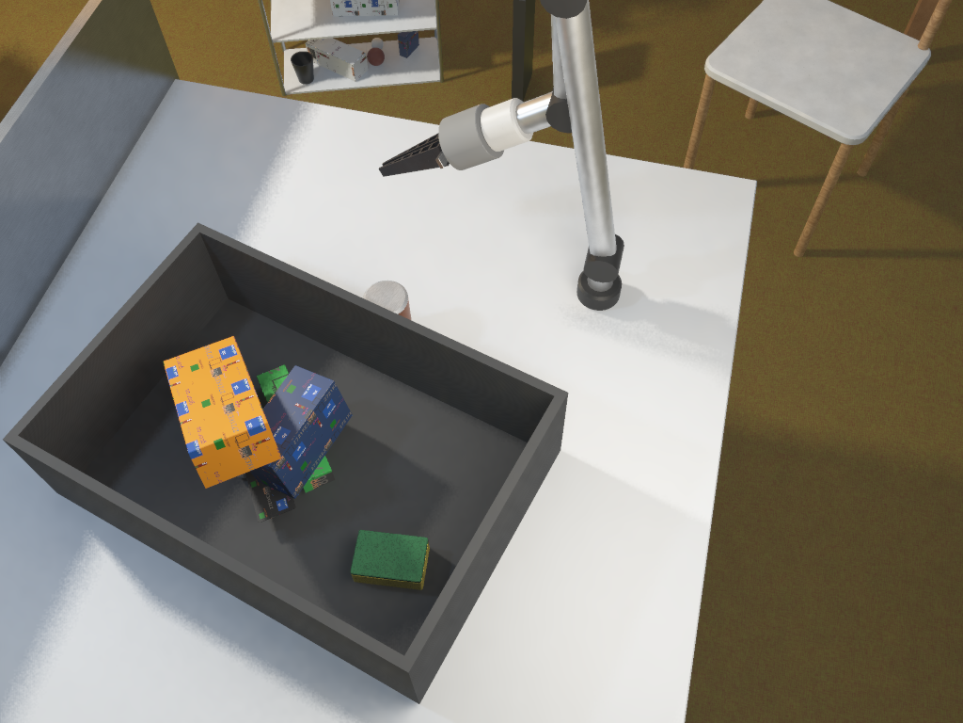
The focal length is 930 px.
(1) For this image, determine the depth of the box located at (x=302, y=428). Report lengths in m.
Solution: 1.23 m.
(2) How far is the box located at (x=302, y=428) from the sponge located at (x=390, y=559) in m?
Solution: 0.21 m.
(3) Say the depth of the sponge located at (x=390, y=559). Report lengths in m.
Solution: 1.22 m.
